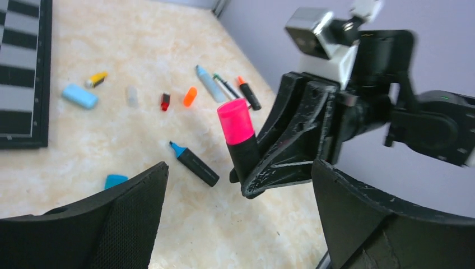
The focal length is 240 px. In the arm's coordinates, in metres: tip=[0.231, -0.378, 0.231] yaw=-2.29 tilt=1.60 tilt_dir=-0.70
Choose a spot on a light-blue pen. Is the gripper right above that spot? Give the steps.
Light-blue pen: pixel (208, 82)
Spot straight below the gripper: (142, 254)
Offset right in the image ≈ 0.042 m
Offset up in the image ≈ 0.351 m
Image right, in the arm's axes = (cos(yaw), sin(yaw)) = (cos(-2.29), sin(-2.29)) = (-0.659, -0.752)
Image up, in the arm's axes = (-sin(yaw), cos(yaw)) = (0.752, -0.659)
Move = offset right · image right + offset up · image up = 0.042 · (-0.659, -0.752) + 0.351 · (0.752, -0.659) = (0.236, -0.263) m
Goal = tip + move = (0.231, -0.378) + (0.236, -0.263) = (0.467, -0.641) m
Length of the move = √(0.236² + (-0.263)²) = 0.353 m
Lined up (within 0.02 m)? 0.353 ≥ 0.02, so no
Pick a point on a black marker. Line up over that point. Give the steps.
Black marker: pixel (189, 159)
Spot straight below the gripper: (142, 254)
Offset right in the image ≈ 0.031 m
Offset up in the image ≈ 0.141 m
Image right, in the arm's axes = (cos(yaw), sin(yaw)) = (cos(-2.29), sin(-2.29)) = (-0.659, -0.752)
Image up, in the arm's axes = (-sin(yaw), cos(yaw)) = (0.752, -0.659)
Move = offset right · image right + offset up · image up = 0.031 · (-0.659, -0.752) + 0.141 · (0.752, -0.659) = (0.086, -0.116) m
Goal = tip + move = (0.231, -0.378) + (0.086, -0.116) = (0.317, -0.494) m
Length of the move = √(0.086² + (-0.116)²) = 0.144 m
Lined up already (within 0.02 m)? 0.144 ≥ 0.02, so no
